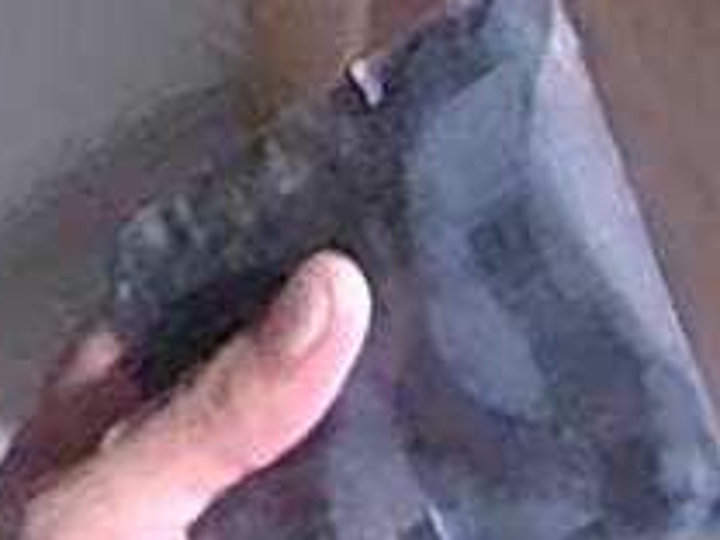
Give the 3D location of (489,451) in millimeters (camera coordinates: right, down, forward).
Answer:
(22, 30, 347)

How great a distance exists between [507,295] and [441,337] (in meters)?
0.014

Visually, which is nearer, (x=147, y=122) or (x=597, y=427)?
(x=597, y=427)

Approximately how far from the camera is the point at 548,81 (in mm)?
342

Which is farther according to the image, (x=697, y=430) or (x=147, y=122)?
(x=147, y=122)

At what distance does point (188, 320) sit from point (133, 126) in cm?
102.2

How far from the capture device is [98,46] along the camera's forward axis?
4.422ft

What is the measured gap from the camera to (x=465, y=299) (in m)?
0.350

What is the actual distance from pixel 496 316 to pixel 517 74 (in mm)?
40

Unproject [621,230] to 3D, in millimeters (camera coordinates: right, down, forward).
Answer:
(42, -6, 336)

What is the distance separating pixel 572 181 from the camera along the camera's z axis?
13.39 inches

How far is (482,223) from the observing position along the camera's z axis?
1.144 feet

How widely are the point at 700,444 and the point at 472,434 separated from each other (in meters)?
0.040

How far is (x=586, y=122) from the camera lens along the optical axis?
0.339 metres

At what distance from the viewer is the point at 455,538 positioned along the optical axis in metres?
0.348

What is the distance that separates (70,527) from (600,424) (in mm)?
90

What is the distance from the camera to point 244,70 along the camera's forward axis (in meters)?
1.370

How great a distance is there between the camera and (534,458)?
342 millimetres

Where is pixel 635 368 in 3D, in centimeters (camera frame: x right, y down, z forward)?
(4.4, 1.6, 33.3)

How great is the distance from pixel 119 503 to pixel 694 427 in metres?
0.096
